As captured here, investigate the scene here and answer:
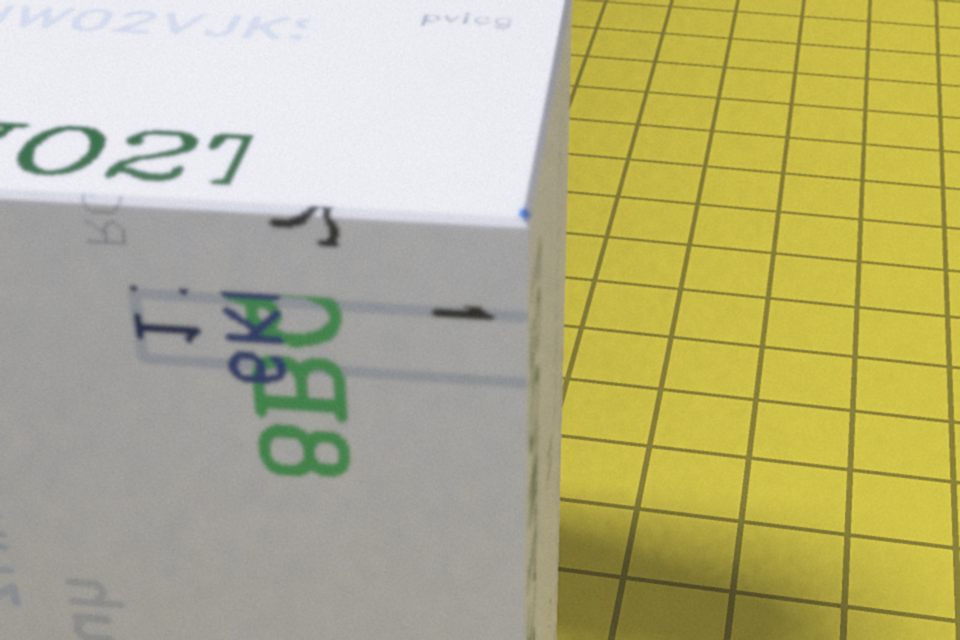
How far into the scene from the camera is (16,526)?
210 millimetres

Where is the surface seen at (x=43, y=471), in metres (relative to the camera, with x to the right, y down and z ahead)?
(-0.051, 0.018, 0.204)

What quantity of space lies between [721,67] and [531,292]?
0.510 meters

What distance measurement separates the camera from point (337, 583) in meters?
0.209

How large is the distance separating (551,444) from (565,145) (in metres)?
0.042

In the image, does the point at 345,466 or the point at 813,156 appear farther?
the point at 813,156

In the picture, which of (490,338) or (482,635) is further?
(482,635)

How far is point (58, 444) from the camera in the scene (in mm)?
202

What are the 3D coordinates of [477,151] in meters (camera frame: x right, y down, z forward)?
(0.000, -0.018, 0.190)

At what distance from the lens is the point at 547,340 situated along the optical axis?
0.220 m

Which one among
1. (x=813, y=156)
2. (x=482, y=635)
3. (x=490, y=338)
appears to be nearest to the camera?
(x=490, y=338)

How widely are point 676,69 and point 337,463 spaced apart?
1.648ft

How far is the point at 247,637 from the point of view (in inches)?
8.48

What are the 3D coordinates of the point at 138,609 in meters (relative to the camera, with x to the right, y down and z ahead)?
(-0.042, 0.036, 0.215)

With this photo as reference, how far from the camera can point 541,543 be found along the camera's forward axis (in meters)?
0.233

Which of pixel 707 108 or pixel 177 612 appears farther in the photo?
pixel 707 108

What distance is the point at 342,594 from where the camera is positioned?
0.209m

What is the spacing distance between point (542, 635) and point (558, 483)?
0.027 m

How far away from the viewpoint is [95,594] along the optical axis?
8.44 inches

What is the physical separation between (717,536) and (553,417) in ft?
0.709

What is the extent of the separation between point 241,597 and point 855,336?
0.345 meters

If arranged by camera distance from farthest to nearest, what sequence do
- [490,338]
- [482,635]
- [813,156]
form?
[813,156]
[482,635]
[490,338]

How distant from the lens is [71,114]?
0.650 feet
